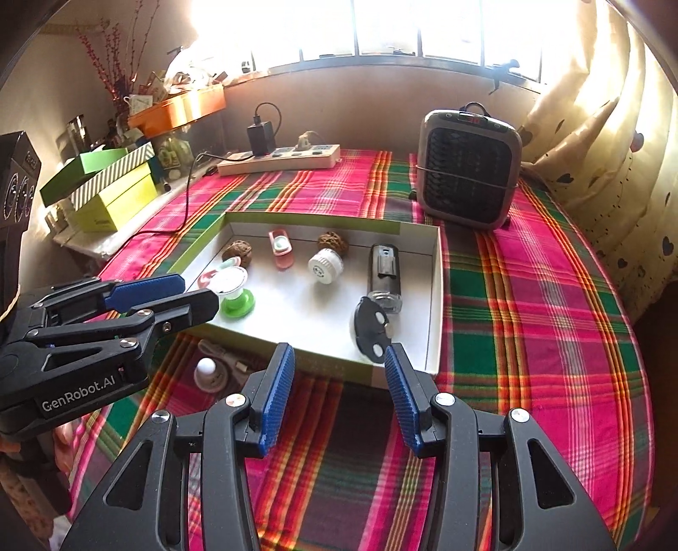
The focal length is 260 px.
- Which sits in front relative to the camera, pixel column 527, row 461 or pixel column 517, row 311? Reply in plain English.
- Between pixel column 527, row 461 and pixel column 517, row 311, the one more in the foreground is pixel column 527, row 461.
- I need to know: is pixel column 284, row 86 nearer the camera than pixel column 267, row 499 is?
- nope
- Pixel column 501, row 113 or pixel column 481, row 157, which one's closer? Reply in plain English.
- In the depth comparison of pixel column 481, row 157 and pixel column 501, row 113, the closer one is pixel column 481, row 157.
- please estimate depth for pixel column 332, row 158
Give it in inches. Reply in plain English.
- Measured from the camera, pixel column 332, row 158 is 16.8 inches away.
